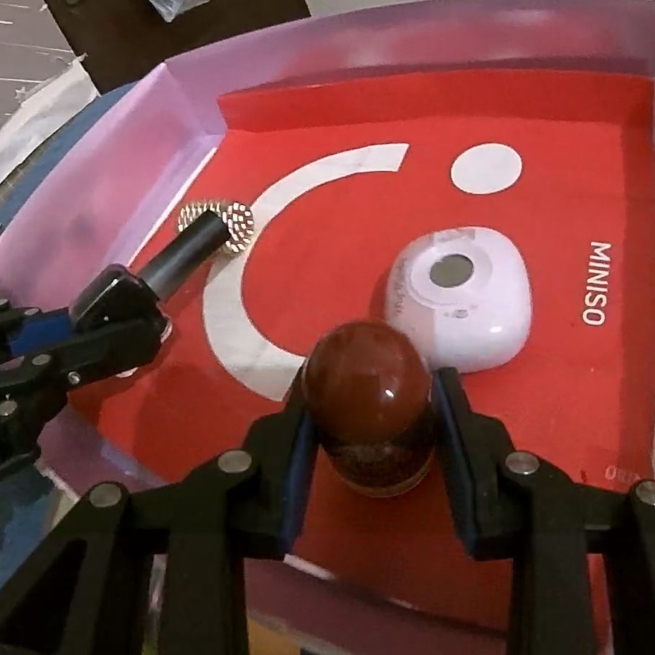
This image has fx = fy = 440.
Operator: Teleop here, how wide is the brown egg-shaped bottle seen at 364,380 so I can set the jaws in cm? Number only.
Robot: 2.6
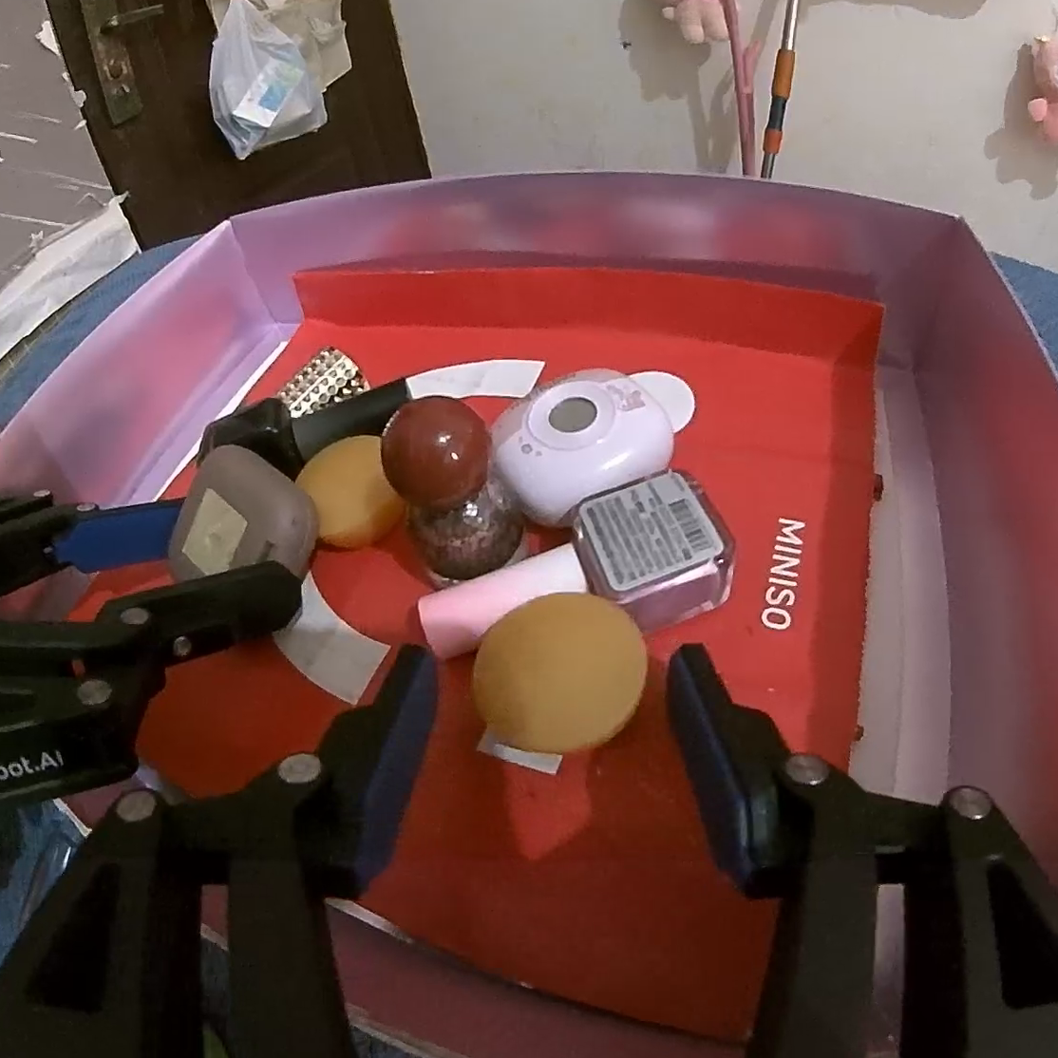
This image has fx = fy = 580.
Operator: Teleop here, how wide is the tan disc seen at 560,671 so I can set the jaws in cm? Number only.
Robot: 3.7
